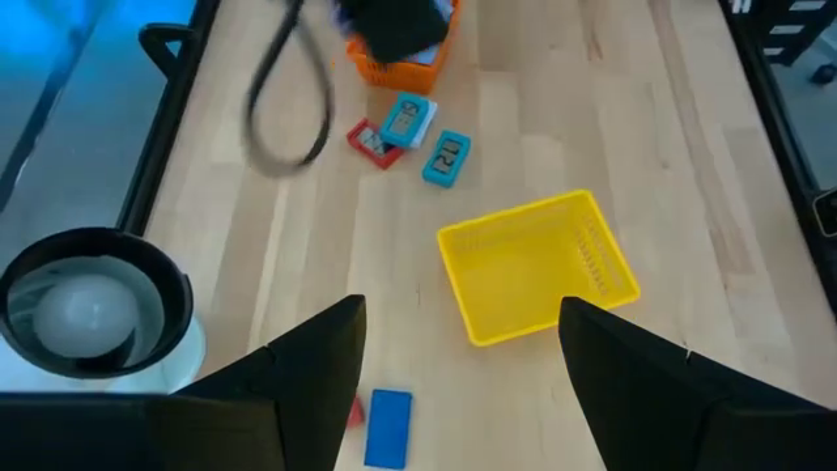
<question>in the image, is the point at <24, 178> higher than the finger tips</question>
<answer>Yes</answer>
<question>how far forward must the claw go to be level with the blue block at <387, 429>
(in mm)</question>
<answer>Approx. 190 mm</answer>
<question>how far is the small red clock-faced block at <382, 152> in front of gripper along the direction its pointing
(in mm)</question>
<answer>Approx. 396 mm</answer>
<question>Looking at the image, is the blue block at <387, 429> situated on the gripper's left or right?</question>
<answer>Left</answer>
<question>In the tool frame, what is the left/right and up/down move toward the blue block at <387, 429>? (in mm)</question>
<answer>Left by 41 mm, down by 223 mm</answer>
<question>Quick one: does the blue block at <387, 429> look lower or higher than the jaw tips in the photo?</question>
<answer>Lower</answer>
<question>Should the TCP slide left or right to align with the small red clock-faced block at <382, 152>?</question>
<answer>Left</answer>
